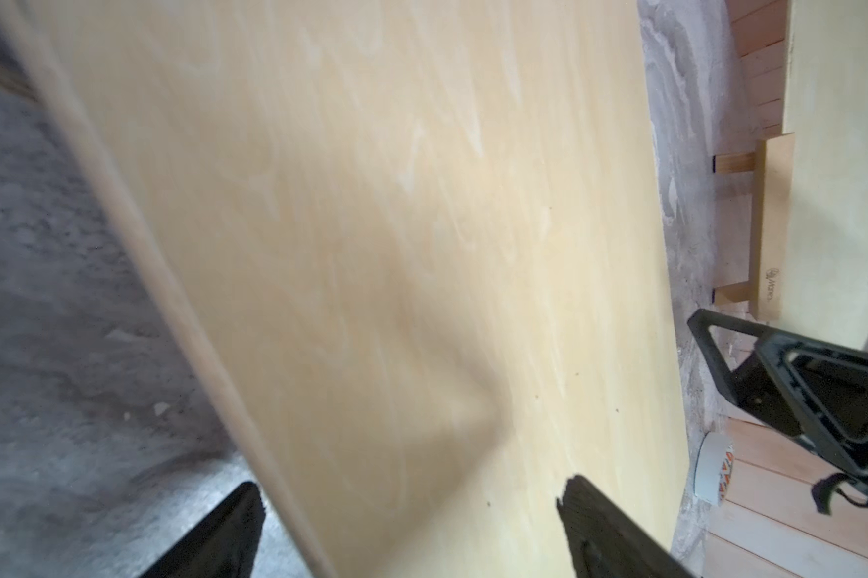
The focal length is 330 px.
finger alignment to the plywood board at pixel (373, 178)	left: 1.0 cm; up: 7.7 cm
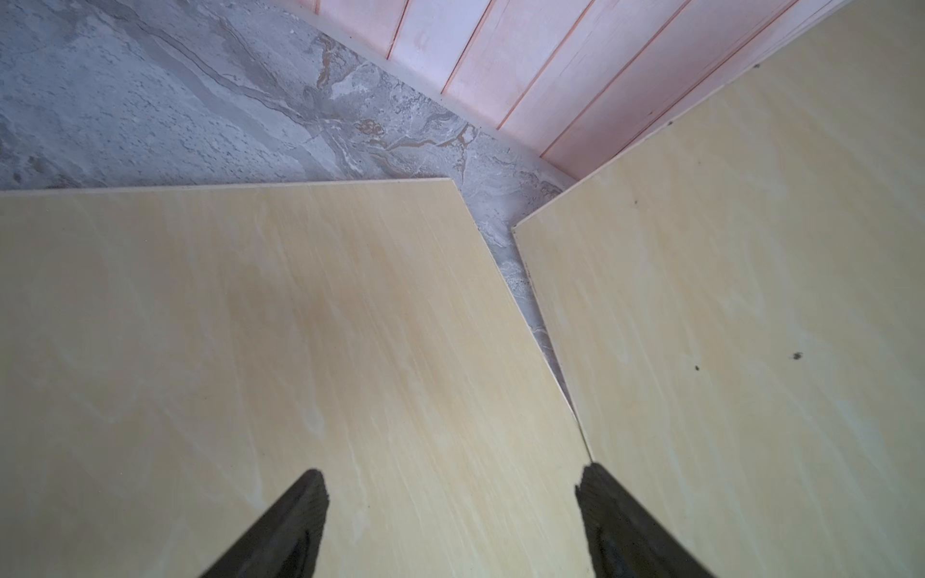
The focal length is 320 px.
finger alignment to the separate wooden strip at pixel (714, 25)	right: 22.8 cm; up: 15.8 cm
